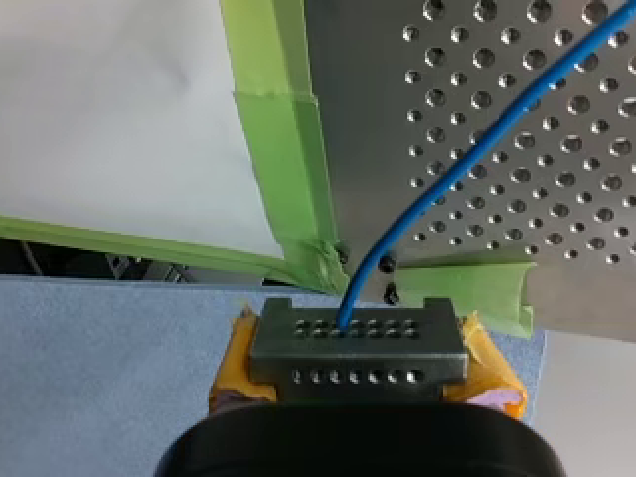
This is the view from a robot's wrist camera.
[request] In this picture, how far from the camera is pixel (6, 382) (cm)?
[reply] Around 52 cm.
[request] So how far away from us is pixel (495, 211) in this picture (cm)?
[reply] It's roughly 31 cm from the lens.
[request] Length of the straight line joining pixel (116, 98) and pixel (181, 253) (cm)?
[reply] 13 cm
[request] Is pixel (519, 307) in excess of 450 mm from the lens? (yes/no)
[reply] no
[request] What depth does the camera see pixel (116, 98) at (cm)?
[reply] About 34 cm from the camera.
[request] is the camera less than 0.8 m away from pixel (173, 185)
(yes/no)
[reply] yes
